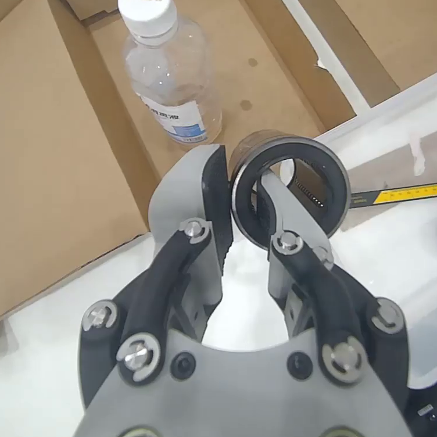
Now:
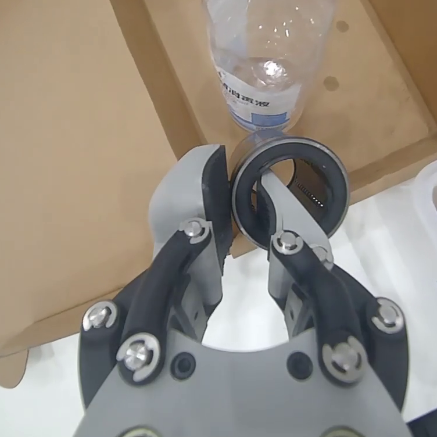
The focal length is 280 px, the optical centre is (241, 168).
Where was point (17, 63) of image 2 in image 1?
out of view
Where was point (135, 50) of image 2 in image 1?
[87, 85]
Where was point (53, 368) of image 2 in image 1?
[18, 360]
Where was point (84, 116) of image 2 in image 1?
[47, 136]
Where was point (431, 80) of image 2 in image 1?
[316, 97]
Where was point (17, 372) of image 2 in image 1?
out of view
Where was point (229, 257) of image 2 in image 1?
hidden
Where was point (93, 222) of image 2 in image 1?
[53, 220]
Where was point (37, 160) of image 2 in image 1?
[7, 174]
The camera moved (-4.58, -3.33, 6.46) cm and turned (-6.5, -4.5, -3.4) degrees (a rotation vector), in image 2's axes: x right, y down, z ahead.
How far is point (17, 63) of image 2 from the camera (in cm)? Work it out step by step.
Match in image 1: out of view, so can't triangulate
Depth ≈ 24.2 cm
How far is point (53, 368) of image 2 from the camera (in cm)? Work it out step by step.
Match in image 1: (18, 360)
Lens distortion: too large to triangulate
Depth ≈ 24.9 cm
